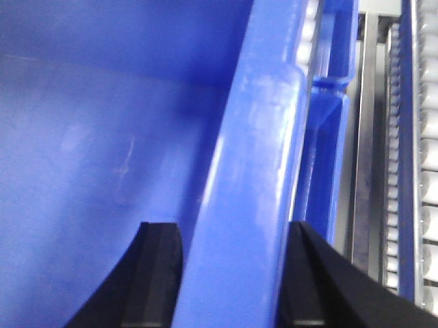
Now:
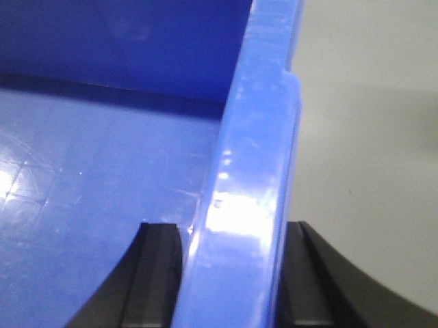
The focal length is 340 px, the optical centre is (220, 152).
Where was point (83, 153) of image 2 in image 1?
[82, 22]
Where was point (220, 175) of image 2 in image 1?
moved
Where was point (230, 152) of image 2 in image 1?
moved
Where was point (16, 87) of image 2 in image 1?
out of view
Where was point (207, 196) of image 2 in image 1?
moved
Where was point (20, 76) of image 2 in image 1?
out of view
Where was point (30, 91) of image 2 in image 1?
out of view
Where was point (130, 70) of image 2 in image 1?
out of view
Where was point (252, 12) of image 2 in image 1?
moved
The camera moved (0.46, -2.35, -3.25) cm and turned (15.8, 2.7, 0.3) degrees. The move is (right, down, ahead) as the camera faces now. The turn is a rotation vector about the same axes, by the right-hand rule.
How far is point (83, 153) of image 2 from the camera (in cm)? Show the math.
Match in image 1: (82, 22)
Lens distortion: small
Without the rotation = (82, 22) rotated by (-15.8, -2.7, -0.3) degrees = (72, 121)
Shift in y = 121 - 153 = -32 px
Pixels from centre = 121 - 152 = -31 px
Depth = (focal length * move down - pixels from centre * move ahead) / shift = (340 * (-2.35) - (-31) * (-3.25)) / (-32) = (-799 - 100.75) / (-32) = -899.75 / (-32) = 28.1 cm
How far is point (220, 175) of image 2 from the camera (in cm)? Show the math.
Match in image 1: it moved, so can't triangulate
Depth: about 9.2 cm
